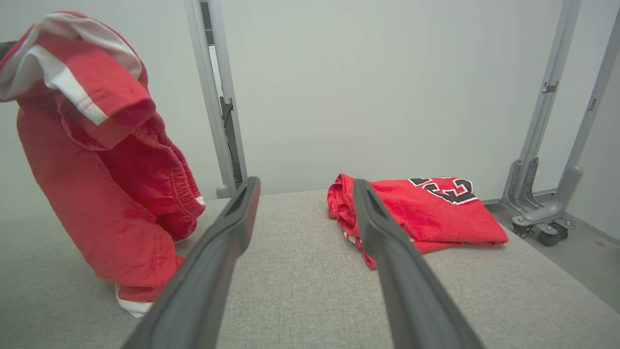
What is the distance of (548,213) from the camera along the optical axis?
29.22 inches

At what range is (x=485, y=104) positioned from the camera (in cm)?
70.9

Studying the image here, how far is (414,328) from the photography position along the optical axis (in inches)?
2.13

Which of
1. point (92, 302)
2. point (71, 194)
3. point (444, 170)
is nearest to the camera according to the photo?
point (71, 194)

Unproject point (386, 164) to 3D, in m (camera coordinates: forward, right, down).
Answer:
(0.768, 0.248, -0.086)

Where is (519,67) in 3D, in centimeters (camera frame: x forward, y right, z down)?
(66.6, 61.7, -36.4)

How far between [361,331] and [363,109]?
0.615 m

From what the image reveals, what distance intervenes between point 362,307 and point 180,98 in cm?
66.5

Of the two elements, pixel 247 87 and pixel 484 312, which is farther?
pixel 247 87

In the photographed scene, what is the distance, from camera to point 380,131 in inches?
28.26

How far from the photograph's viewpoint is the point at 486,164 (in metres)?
0.801

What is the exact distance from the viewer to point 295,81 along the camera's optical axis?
0.636 m

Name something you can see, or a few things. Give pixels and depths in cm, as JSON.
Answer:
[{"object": "garment", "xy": [97, 184], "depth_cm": 20.3}, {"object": "wheeled stand", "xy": [547, 213], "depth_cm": 74.2}]

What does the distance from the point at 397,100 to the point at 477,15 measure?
0.289 metres

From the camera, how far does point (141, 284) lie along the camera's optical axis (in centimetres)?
21.2

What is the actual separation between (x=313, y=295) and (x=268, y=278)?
5.1 centimetres

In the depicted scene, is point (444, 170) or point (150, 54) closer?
point (150, 54)

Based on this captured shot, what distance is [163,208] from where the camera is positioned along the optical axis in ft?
0.787
